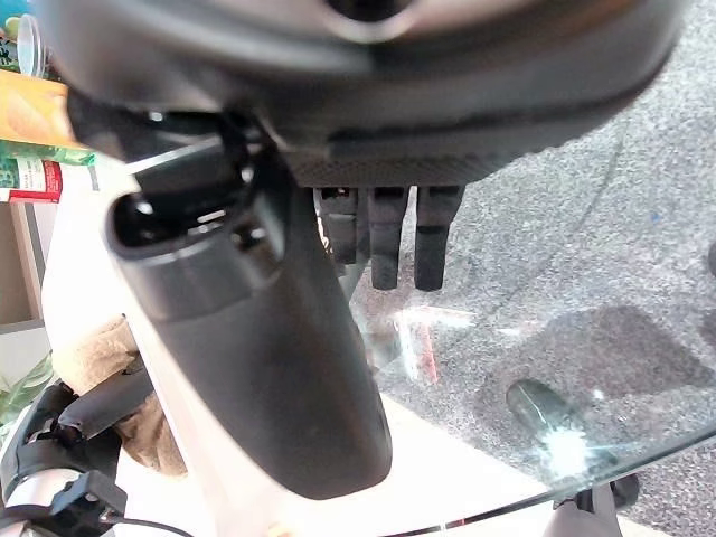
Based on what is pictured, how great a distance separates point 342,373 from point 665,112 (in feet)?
1.987

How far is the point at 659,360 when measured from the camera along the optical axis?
1.616 feet

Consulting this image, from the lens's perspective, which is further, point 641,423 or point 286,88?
point 641,423

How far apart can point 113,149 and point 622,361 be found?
66.9 centimetres

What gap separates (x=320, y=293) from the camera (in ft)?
0.252

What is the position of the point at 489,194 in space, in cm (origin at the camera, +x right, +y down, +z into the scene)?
(22.8, -13.9, 57.2)

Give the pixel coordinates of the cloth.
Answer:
[106, 357]

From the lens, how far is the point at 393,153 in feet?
0.201

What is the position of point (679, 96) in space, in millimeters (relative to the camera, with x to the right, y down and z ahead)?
(430, -236, 439)

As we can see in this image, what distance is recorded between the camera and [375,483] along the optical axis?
0.357ft

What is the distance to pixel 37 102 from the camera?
1.170 ft

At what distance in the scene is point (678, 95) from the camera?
439 millimetres

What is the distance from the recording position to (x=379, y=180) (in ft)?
0.249

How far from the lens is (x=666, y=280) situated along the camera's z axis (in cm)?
47.4

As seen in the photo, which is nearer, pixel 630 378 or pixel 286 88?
pixel 286 88

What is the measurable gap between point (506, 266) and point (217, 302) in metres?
0.596

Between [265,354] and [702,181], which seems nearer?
[265,354]

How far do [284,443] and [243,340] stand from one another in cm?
3.4
